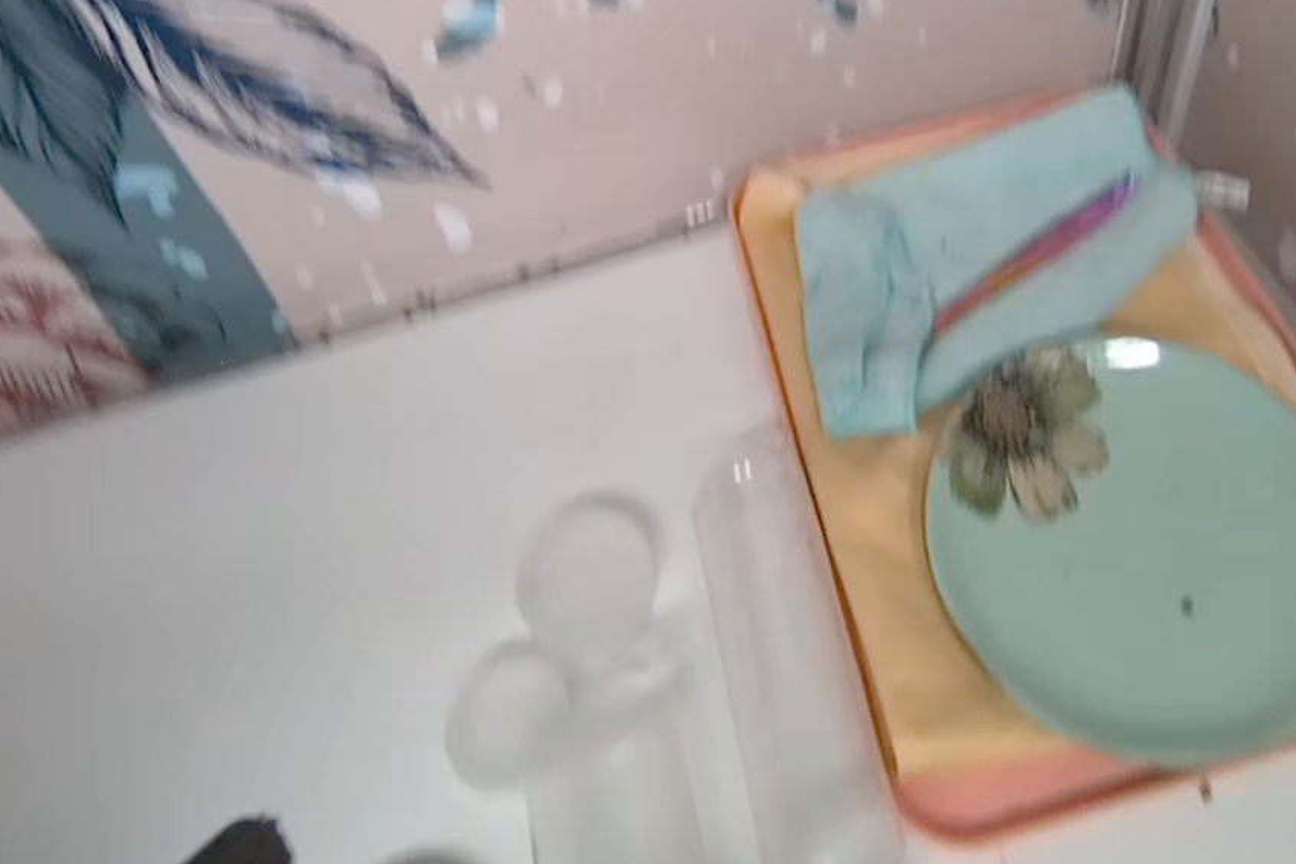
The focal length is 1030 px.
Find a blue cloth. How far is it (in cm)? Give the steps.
Location: (898, 241)
Edges: (806, 331), (1195, 191)
Span in pixels = √((1195 - 806)² + (331 - 191)²) = 413 px
Actual span ≈ 23.7 cm
Distance = focal length × actual span / span in pixels = 1030 × 23.7 / 413 = 59.1 cm
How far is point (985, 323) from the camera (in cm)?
55.1
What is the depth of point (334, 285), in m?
0.63
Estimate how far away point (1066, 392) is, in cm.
52.5
